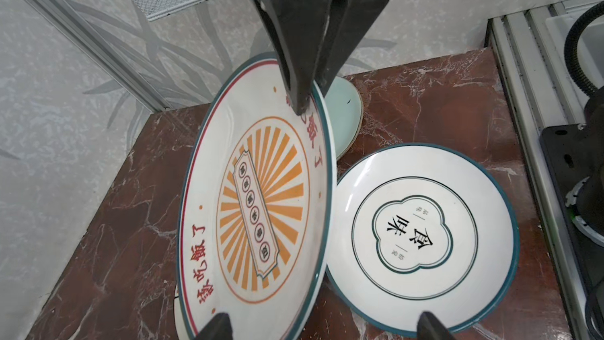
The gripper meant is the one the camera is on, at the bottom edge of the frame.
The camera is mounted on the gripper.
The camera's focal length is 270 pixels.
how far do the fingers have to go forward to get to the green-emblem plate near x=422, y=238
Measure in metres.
0.174 metres
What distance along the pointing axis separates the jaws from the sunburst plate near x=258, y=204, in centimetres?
10.1 centimetres
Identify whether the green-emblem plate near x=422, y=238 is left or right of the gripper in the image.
right
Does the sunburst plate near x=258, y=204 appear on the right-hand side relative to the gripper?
no
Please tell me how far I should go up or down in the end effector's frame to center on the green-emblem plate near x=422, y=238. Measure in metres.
down by 0.107 metres
